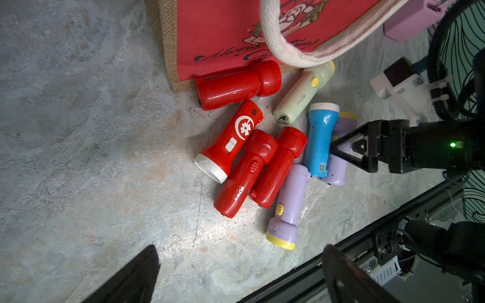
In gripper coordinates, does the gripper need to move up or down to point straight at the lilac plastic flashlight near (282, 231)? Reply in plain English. In the gripper frame, the vertical direction toward the lilac plastic flashlight near (282, 231) is down.
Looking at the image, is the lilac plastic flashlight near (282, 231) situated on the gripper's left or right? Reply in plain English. From the hand's current position, the lilac plastic flashlight near (282, 231) is to the right.
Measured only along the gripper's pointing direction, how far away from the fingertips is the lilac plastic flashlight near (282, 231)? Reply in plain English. In the pointing direction, the distance still to close between the jaws and the lilac plastic flashlight near (282, 231) is 11.1 cm.
